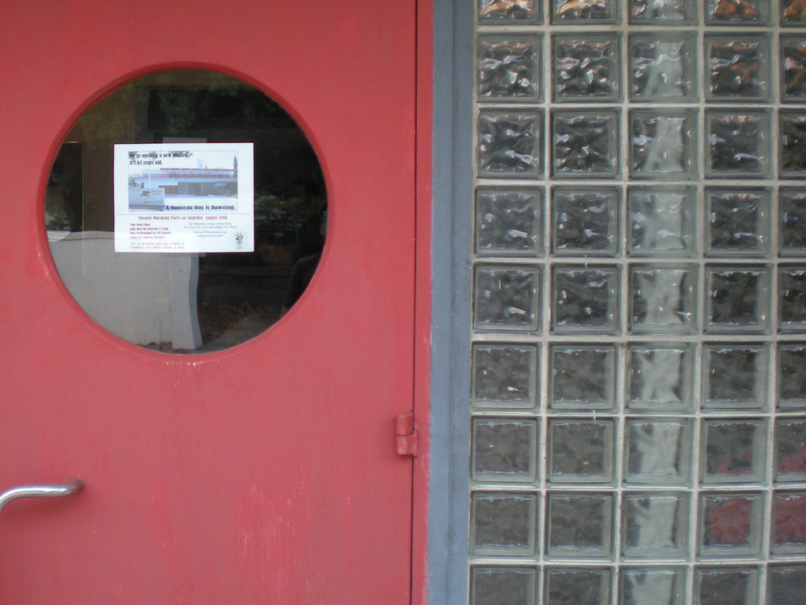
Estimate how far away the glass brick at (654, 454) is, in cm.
242.9
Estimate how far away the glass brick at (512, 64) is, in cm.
246.1
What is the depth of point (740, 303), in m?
2.377
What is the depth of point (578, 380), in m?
2.399
